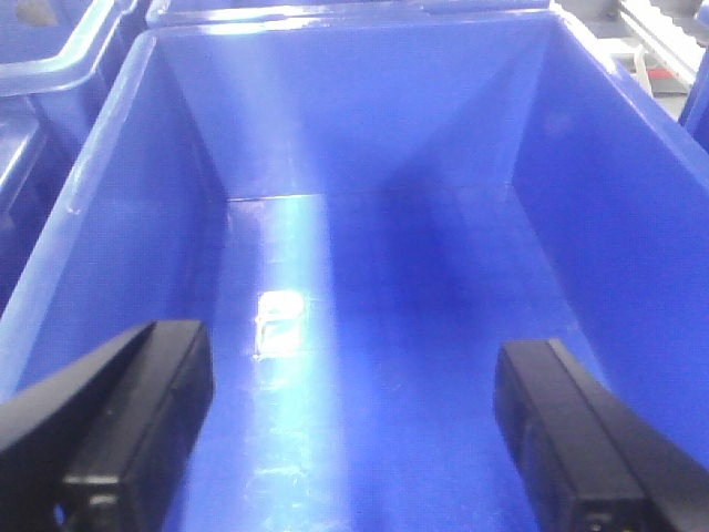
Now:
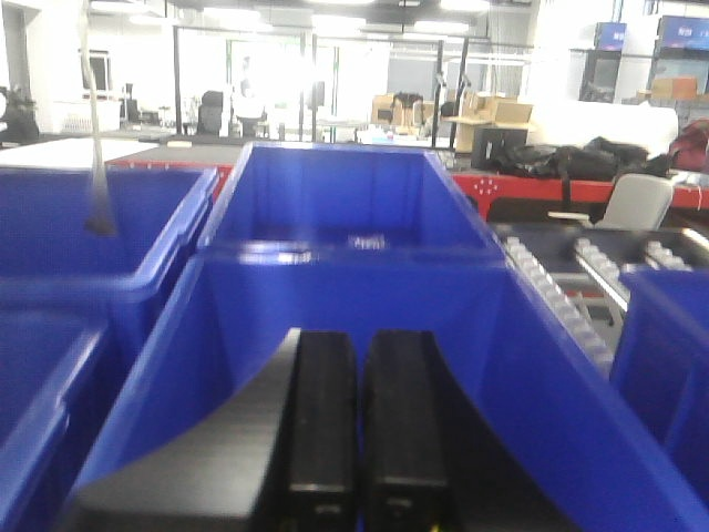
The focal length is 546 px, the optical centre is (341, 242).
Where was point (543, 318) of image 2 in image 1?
[606, 72]
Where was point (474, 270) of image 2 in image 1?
[512, 21]
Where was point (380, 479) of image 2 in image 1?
on the gripper
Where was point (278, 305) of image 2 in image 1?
[262, 90]
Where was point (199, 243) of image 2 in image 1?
[150, 14]
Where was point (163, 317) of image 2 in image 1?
[106, 108]
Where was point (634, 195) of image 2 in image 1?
out of view
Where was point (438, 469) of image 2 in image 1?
on the gripper
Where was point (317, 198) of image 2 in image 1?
out of view
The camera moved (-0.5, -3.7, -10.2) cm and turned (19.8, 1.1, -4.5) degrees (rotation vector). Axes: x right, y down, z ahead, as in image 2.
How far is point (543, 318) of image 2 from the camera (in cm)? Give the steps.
Match in image 1: (606, 72)
Lens distortion: small
Without the rotation = (606, 72) rotated by (-19.8, -1.1, 4.5) degrees = (588, 286)
Parallax in x = 588 - 543 = 45 px
Pixels from centre = 588 - 341 = 247 px
Depth = (focal length × move right - pixels from centre × move ahead) / parallax = (546 × (-0.5) - 247 × (-10.2)) / 45 = (-273 - (-2519.4)) / 45 = 2246.4 / 45 = 49.9 cm
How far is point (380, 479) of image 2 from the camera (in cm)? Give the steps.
Match in image 1: it moves with the camera, so can't triangulate
Depth ≈ 7.3 cm
